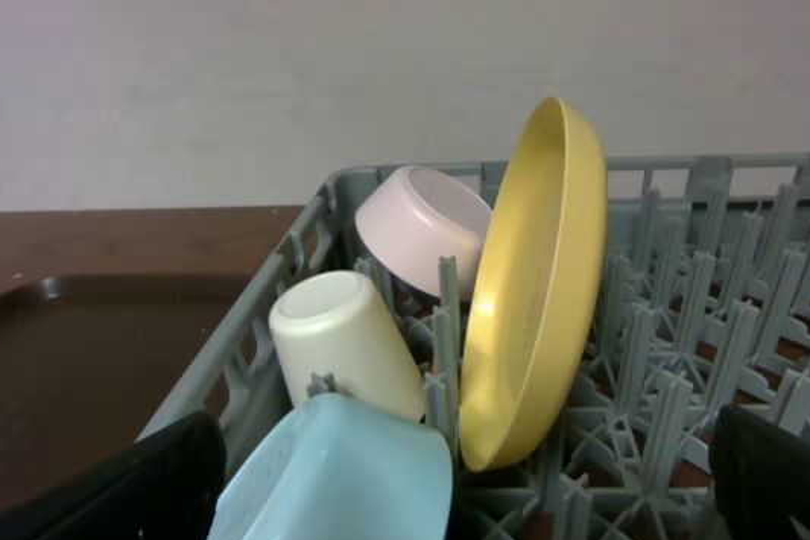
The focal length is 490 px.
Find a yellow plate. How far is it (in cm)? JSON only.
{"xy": [528, 394], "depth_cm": 17.1}
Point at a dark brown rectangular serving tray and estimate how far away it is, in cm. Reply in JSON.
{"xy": [88, 336], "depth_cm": 40.7}
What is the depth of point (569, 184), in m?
0.171
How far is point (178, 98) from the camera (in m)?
0.578
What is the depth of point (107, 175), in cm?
63.2
